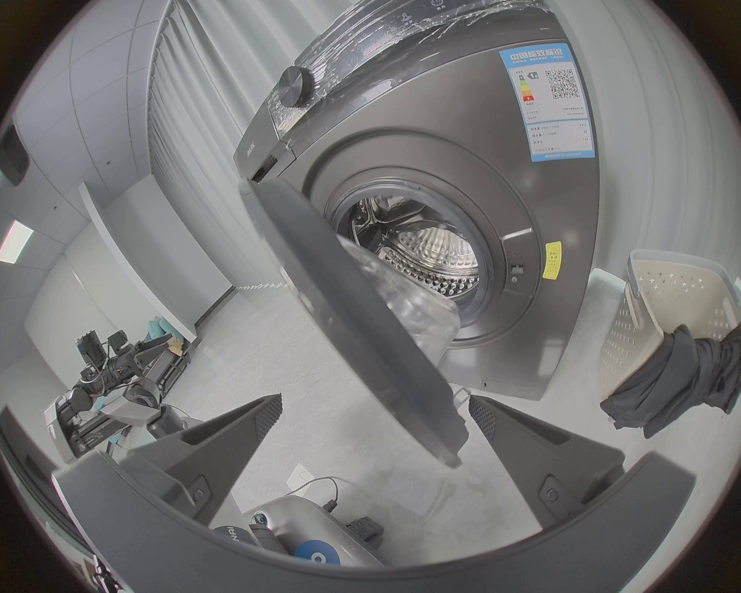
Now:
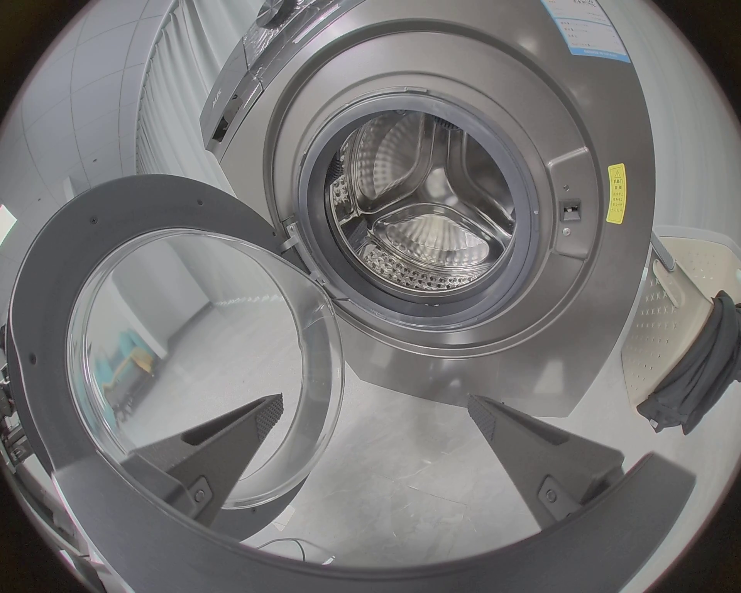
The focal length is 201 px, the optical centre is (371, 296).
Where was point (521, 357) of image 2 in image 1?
[491, 352]
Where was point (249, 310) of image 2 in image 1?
[272, 295]
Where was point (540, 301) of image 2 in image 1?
[498, 318]
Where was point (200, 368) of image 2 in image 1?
[231, 351]
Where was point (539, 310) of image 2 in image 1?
[499, 324]
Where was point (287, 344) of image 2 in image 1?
[312, 327]
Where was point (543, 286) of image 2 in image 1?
[500, 310]
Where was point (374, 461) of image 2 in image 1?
[386, 424]
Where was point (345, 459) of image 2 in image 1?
[364, 422]
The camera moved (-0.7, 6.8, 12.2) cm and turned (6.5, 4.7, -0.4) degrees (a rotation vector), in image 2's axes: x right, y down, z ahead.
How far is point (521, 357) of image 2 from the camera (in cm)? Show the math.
Same point in image 1: (491, 352)
Lens distortion: too large to triangulate
Estimated depth ≈ 24.6 cm
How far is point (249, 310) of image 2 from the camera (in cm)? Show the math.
Same point in image 1: (272, 295)
Lens distortion: too large to triangulate
Estimated depth ≈ 180.6 cm
